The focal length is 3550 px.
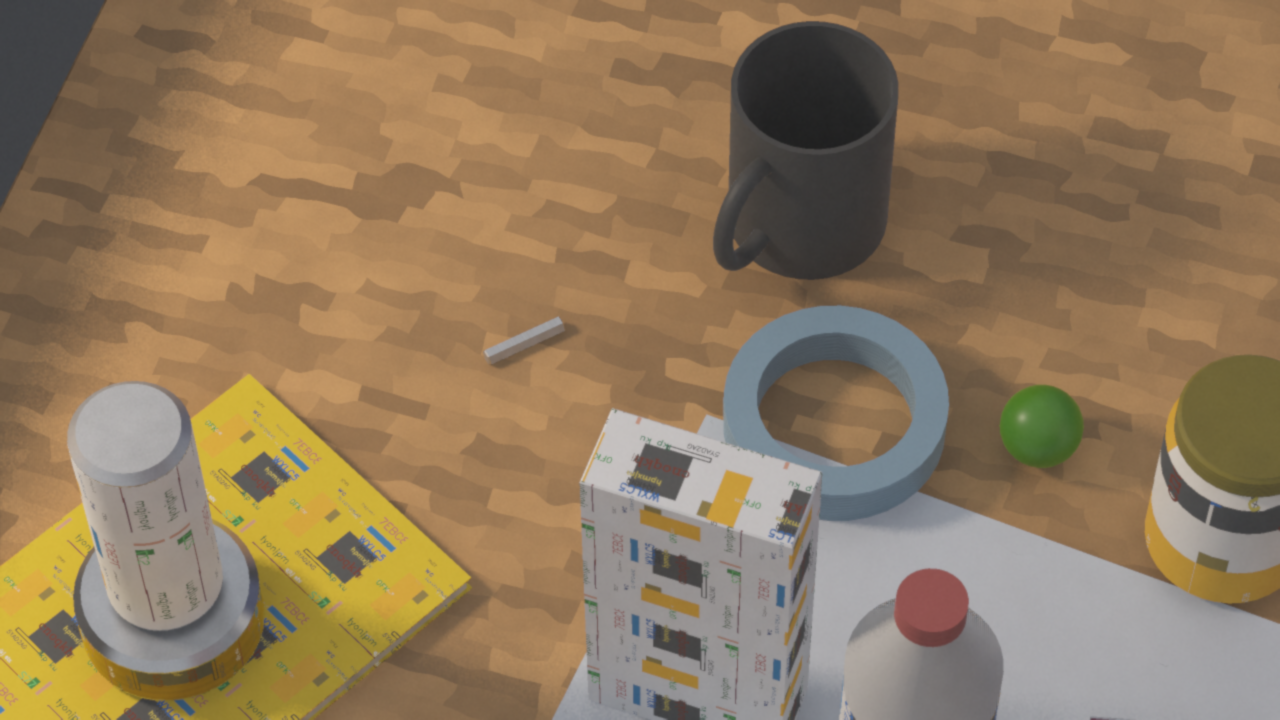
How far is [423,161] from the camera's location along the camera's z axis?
180.6 cm

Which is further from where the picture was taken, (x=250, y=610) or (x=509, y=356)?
(x=509, y=356)

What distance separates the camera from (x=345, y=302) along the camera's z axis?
5.769 feet

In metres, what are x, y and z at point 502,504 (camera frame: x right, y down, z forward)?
(-0.066, 0.069, 1.694)

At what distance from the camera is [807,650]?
159.4 centimetres

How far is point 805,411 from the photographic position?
5.648ft

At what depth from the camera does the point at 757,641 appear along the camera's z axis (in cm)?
152.9

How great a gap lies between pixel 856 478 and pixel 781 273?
140mm

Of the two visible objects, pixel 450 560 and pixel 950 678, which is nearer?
pixel 950 678

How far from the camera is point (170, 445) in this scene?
4.929 ft

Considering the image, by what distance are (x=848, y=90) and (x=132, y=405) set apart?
42.7 centimetres

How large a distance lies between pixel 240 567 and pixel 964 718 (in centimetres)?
35.3

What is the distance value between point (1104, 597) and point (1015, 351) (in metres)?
0.144

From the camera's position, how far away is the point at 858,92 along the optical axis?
5.737 feet

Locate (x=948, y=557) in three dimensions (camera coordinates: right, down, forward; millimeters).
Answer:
(146, 93, 1674)

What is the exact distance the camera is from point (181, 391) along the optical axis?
173.0 centimetres

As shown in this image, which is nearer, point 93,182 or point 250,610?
point 250,610

